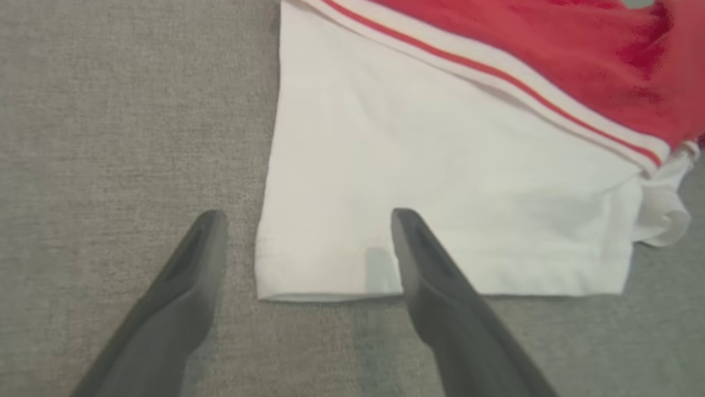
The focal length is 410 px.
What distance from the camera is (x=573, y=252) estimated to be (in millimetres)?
150

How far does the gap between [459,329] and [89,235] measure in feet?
0.334

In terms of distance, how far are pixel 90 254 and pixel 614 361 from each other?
0.571 feet

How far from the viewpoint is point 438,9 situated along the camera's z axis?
0.170 m

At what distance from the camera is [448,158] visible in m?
0.148

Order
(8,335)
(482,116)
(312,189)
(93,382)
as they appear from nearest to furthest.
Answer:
(93,382) < (8,335) < (312,189) < (482,116)

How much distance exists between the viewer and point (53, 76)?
0.435 feet

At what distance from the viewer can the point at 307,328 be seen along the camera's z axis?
120mm

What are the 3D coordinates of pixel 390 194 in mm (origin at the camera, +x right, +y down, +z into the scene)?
(13, -1, 140)

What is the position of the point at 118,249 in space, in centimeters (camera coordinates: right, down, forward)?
(-6.7, 1.5, 11.3)

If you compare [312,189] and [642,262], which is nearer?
[312,189]

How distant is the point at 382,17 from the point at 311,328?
0.124 m

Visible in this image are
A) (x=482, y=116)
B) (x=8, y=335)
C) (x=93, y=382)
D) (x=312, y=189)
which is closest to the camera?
(x=93, y=382)

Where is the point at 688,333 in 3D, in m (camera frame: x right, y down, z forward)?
(0.129, 0.052, 0.166)

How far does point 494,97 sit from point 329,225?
0.083 meters

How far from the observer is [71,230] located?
11.1 centimetres

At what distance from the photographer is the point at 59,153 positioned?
120 mm

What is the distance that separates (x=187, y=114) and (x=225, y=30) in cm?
4.9

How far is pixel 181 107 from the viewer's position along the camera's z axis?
14.1cm

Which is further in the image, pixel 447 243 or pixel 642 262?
pixel 642 262

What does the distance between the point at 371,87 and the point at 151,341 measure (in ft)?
0.384

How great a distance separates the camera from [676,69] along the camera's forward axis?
0.159 m

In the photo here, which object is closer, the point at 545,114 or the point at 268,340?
the point at 268,340
